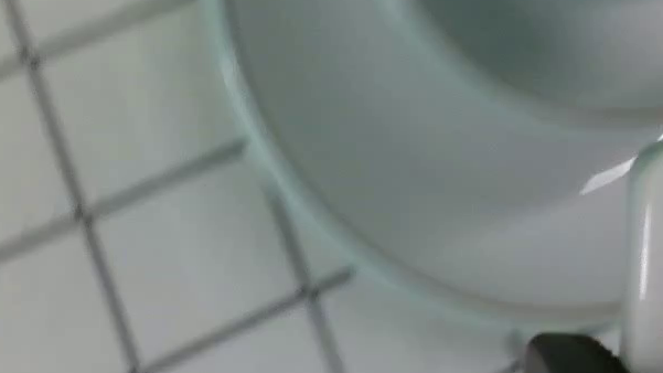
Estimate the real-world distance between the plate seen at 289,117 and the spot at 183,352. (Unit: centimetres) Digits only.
6.5
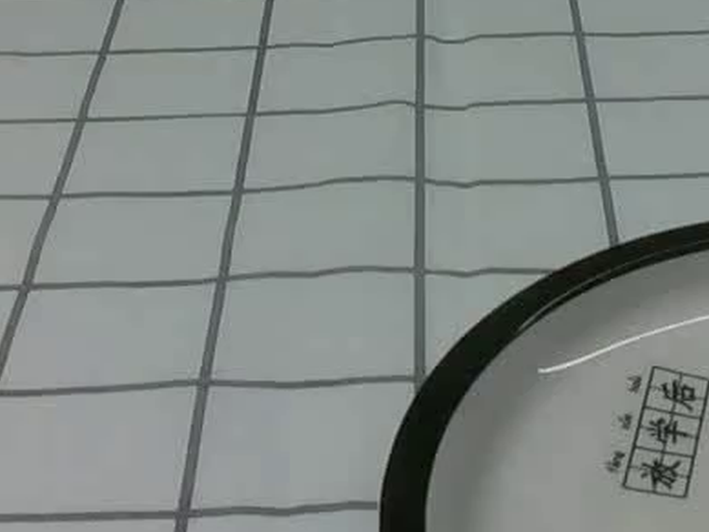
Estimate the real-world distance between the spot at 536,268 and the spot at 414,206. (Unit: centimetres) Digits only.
4.1
